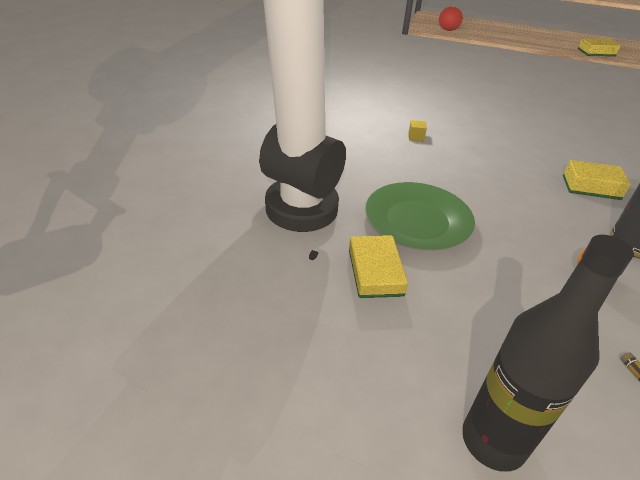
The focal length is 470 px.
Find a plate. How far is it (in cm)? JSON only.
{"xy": [420, 215], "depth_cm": 86.3}
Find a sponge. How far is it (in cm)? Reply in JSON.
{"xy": [596, 180], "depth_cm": 92.1}
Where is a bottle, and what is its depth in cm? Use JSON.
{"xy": [543, 362], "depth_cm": 40.5}
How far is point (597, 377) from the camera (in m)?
0.623
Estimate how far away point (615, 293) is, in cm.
74.2
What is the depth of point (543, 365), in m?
0.405
